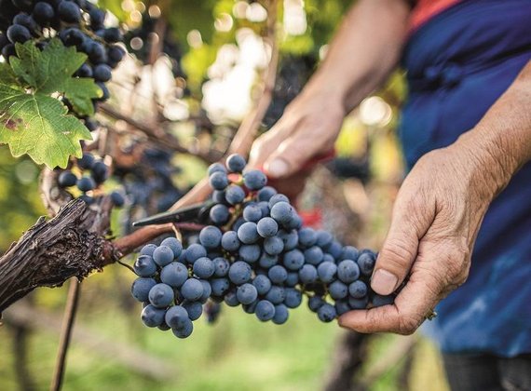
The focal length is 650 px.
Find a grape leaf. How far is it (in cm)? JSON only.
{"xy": [56, 74], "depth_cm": 39.3}
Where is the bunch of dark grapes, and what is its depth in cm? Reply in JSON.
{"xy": [251, 261], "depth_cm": 39.6}
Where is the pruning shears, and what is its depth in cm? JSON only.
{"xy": [179, 215], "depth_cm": 42.1}
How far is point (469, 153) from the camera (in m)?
0.401
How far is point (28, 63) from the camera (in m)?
0.387
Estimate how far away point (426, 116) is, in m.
0.523
